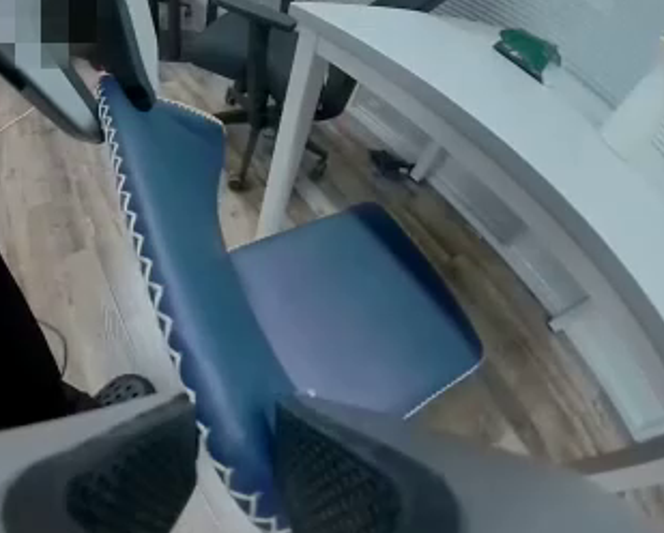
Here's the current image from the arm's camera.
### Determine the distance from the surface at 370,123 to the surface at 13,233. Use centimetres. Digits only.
173.3

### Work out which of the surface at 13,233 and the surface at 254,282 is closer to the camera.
surface at 254,282

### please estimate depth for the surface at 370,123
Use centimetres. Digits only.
168.4

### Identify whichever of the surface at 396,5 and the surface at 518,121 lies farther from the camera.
surface at 396,5

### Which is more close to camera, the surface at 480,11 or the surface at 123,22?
surface at 123,22

